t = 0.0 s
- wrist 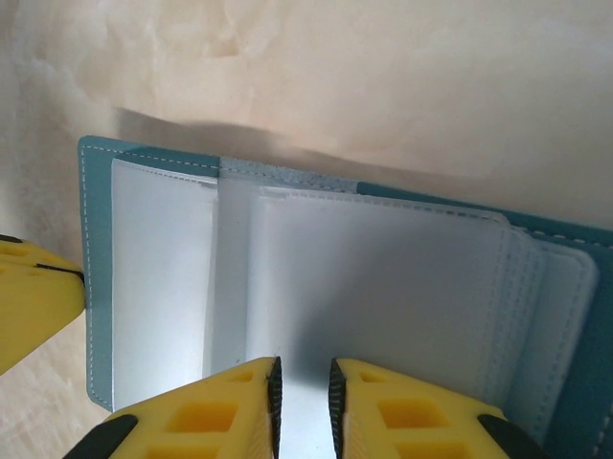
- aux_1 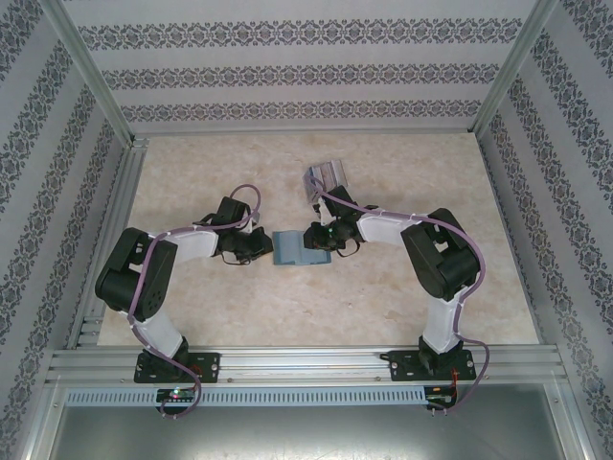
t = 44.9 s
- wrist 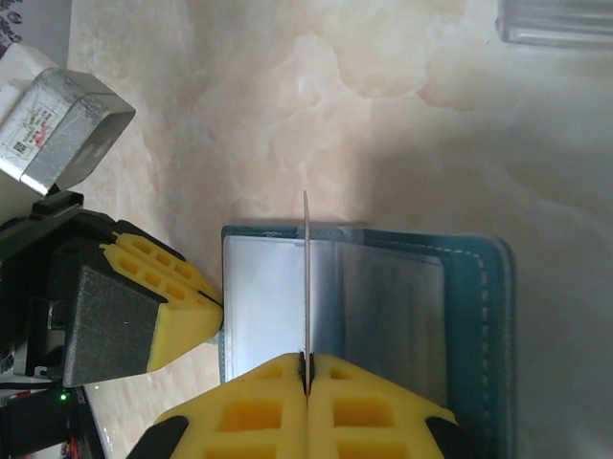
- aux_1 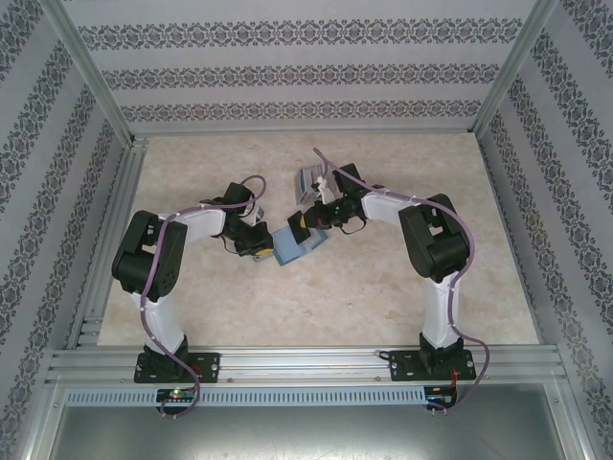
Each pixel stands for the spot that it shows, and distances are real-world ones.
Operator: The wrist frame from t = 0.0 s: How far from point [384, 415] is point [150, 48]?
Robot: ~12.6 centimeters
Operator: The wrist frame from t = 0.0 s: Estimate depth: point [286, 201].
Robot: I'd say 8.8 centimeters.
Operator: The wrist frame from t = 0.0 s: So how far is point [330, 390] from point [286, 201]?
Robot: approx 4.4 centimeters
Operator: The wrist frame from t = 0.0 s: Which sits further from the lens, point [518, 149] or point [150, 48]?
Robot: Point [150, 48] is further.
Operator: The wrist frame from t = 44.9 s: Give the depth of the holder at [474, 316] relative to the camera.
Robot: Roughly 10.3 centimeters.
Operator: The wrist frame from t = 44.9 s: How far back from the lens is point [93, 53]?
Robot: Depth: 36.9 centimeters.
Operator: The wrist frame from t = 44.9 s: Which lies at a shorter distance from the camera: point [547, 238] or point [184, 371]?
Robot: Point [547, 238] is closer.
